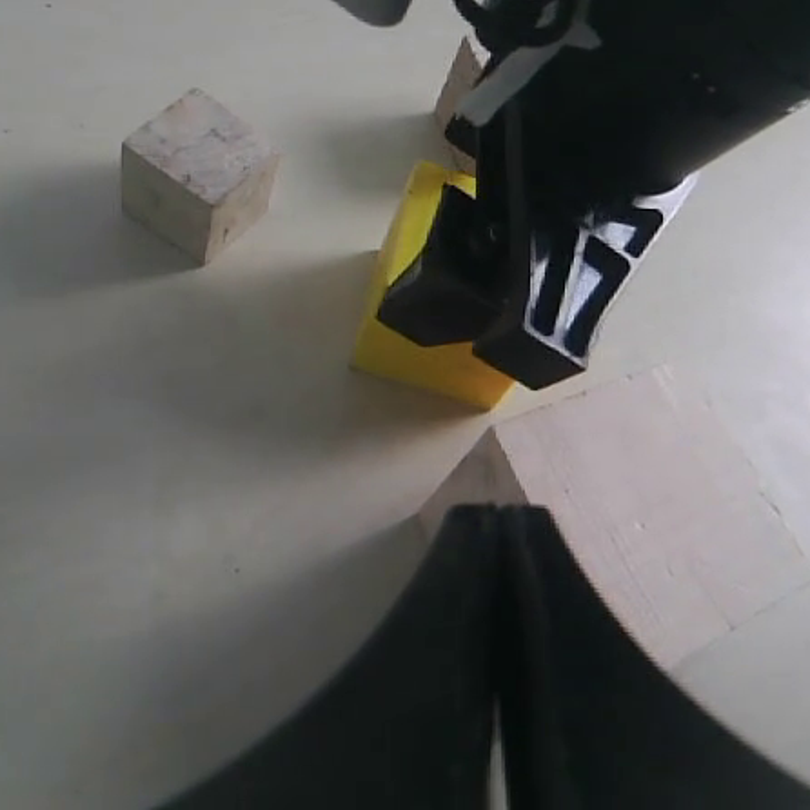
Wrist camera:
**Question:** If an object at the centre and the small greyish-beige cube at pixel (200, 169) were listed from right to left, would the small greyish-beige cube at pixel (200, 169) be listed before or after the centre object?
Options: after | before
**Answer:** after

**Question:** Told to pick the object farther left in the photo, which should the robot choose: the yellow cube at pixel (451, 373) or the small greyish-beige cube at pixel (200, 169)?
Options: the yellow cube | the small greyish-beige cube
**Answer:** the small greyish-beige cube

**Question:** If you index the photo as a matrix with rows counted from the top, does the yellow cube at pixel (451, 373) sit in an earlier row than the small greyish-beige cube at pixel (200, 169)?
Options: yes | no
**Answer:** no

